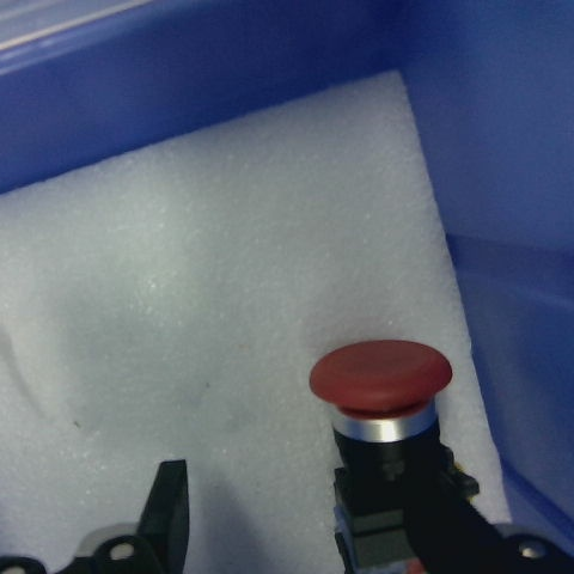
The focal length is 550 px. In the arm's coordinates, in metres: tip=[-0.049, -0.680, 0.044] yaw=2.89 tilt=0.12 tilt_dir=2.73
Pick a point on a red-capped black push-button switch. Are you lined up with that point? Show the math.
Red-capped black push-button switch: at (383, 432)
Spot straight below the gripper: (285, 463)
Error right in the picture ~ 0.020 m
Error up in the picture ~ 0.022 m
Picture right, in the arm's axes = (cos(yaw), sin(yaw)) = (cos(2.89), sin(2.89)) = (-0.969, 0.249)
Picture up, in the arm's axes = (-sin(yaw), cos(yaw)) = (-0.249, -0.969)
Move = error right * picture right + error up * picture up = 0.020 * (-0.969, 0.249) + 0.022 * (-0.249, -0.969) = (-0.025, -0.016) m
Goal = tip + move = (-0.049, -0.680) + (-0.025, -0.016) = (-0.074, -0.696) m
Distance to move = sqrt((-0.025)**2 + (-0.016)**2) = 0.030 m
Lined up (within 0.02 m)? 0.030 >= 0.02, so no
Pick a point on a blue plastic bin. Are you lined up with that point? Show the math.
Blue plastic bin: at (536, 144)
Spot straight below the gripper: (285, 463)
Error right in the picture ~ 0.044 m
Error up in the picture ~ 0.092 m
Picture right, in the arm's axes = (cos(yaw), sin(yaw)) = (cos(2.89), sin(2.89)) = (-0.969, 0.249)
Picture up, in the arm's axes = (-sin(yaw), cos(yaw)) = (-0.249, -0.969)
Move = error right * picture right + error up * picture up = 0.044 * (-0.969, 0.249) + 0.092 * (-0.249, -0.969) = (-0.066, -0.078) m
Goal = tip + move = (-0.049, -0.680) + (-0.066, -0.078) = (-0.115, -0.758) m
Distance to move = sqrt((-0.066)**2 + (-0.078)**2) = 0.102 m
Lined up (within 0.02 m)? 0.102 >= 0.02, so no
